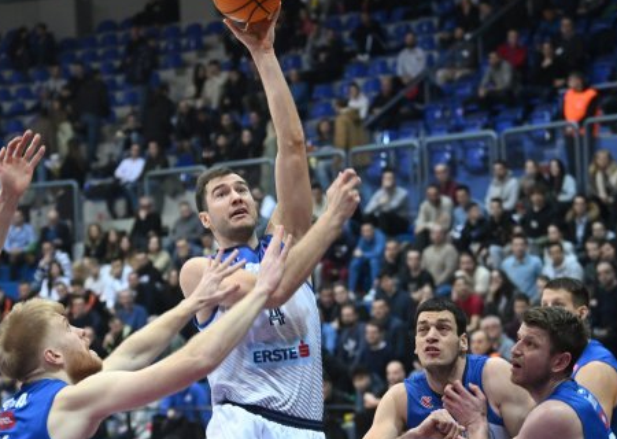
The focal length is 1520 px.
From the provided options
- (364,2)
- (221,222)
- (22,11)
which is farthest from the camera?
(22,11)

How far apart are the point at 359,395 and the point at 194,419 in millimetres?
2285

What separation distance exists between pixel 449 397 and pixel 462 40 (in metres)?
16.2

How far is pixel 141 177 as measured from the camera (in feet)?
65.3

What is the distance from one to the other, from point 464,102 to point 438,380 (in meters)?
14.5

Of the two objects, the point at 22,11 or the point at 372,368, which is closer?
the point at 372,368

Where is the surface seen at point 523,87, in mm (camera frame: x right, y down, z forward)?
(2803, -1729, 20160)

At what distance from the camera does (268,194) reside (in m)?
18.2

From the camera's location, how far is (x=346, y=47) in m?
24.0

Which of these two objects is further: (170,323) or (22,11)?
(22,11)

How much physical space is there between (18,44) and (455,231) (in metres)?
14.4

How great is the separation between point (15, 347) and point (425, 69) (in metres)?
17.5

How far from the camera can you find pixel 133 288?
17553 mm

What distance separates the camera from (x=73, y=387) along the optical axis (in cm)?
492

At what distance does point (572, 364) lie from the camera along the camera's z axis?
5.80 meters

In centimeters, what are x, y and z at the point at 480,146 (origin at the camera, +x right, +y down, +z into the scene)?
(189, -81, 1693)

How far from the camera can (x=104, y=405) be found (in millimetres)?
4826

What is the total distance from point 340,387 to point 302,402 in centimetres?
923

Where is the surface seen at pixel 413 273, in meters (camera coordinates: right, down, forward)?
(1.09, 0.56, 15.87)

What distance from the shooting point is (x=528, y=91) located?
65.4ft

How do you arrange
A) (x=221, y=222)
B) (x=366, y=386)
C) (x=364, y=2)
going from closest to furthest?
(x=221, y=222), (x=366, y=386), (x=364, y=2)

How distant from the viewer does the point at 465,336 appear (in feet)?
20.6

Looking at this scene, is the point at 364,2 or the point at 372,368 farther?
the point at 364,2
